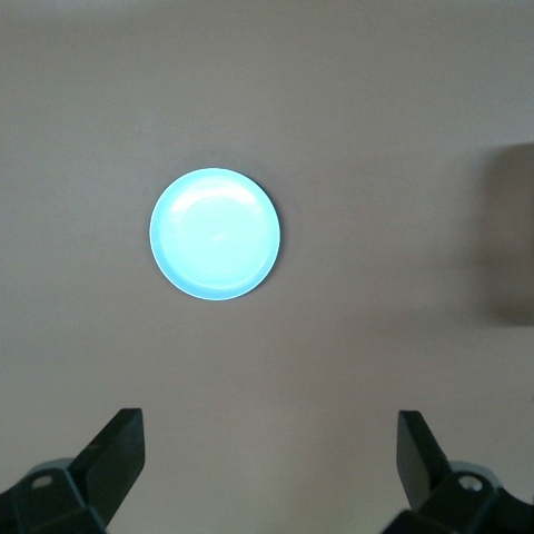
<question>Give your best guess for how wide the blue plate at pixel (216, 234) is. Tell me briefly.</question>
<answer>Close to 18.5 cm.</answer>
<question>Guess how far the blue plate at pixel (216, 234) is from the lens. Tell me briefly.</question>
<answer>The depth is 61.9 cm.</answer>
